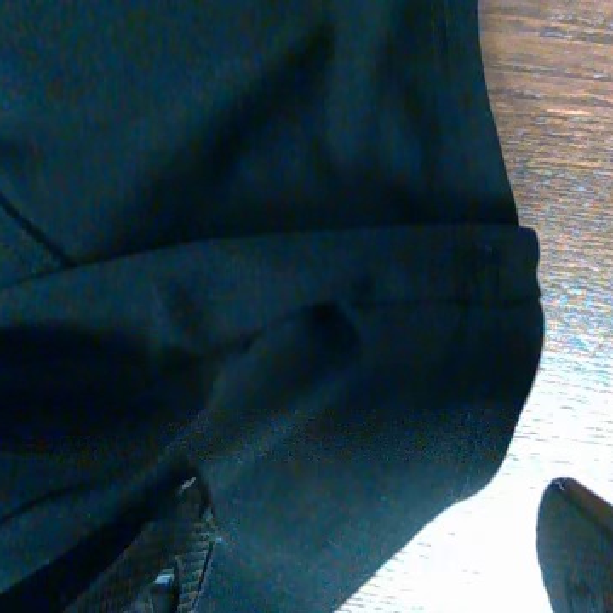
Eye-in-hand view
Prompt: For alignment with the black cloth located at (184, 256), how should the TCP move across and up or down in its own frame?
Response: The offset is 4.3cm to the left and 2.8cm up.

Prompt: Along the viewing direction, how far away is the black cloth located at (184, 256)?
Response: Approximately 12.8cm.

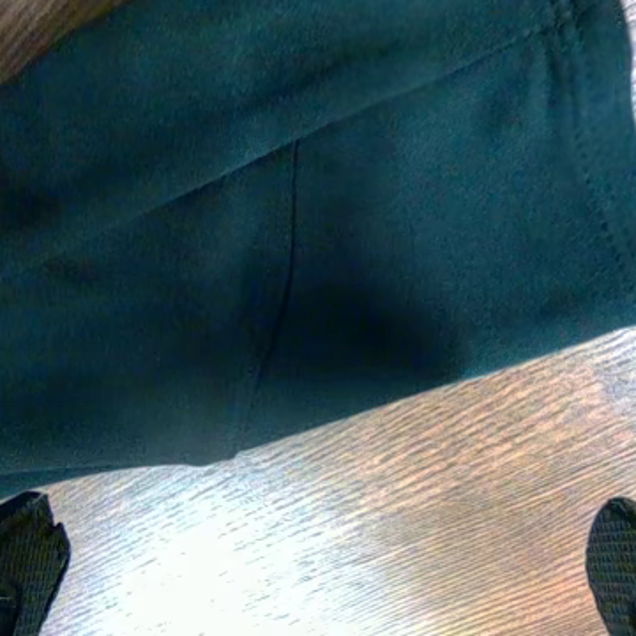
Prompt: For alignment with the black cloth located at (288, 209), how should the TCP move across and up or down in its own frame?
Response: The offset is 0.9cm to the left and 3.9cm up.

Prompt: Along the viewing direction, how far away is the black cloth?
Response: Approximately 13.1cm.

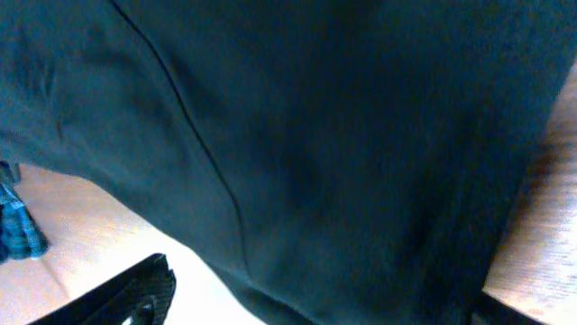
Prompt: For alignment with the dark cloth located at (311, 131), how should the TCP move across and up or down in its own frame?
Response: The offset is 0.8cm to the right and 4.1cm up.

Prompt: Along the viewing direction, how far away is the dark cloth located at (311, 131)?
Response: Approximately 9.4cm.

